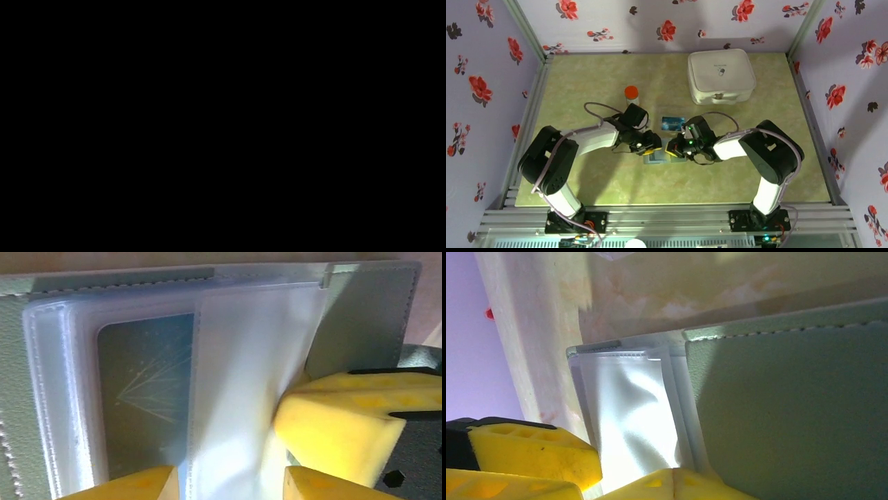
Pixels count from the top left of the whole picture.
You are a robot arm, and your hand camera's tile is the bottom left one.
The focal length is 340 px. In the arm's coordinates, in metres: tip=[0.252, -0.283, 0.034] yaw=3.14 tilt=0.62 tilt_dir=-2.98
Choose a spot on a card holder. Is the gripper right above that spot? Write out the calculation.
Card holder: at (1, 399)
Where the gripper would land: (209, 439)
Error right in the picture ~ -0.049 m
Error up in the picture ~ 0.025 m
Picture right, in the arm's axes = (cos(yaw), sin(yaw)) = (cos(3.14), sin(3.14)) = (-1.000, 0.002)
Picture up, in the arm's axes = (-sin(yaw), cos(yaw)) = (-0.002, -1.000)
Move = error right * picture right + error up * picture up = -0.049 * (-1.000, 0.002) + 0.025 * (-0.002, -1.000) = (0.049, -0.025) m
Target = tip + move = (0.252, -0.283) + (0.049, -0.025) = (0.301, -0.308) m
Distance to move = sqrt(0.049**2 + (-0.025)**2) = 0.055 m
Lined up (within 0.02 m)? 0.055 >= 0.02, so no
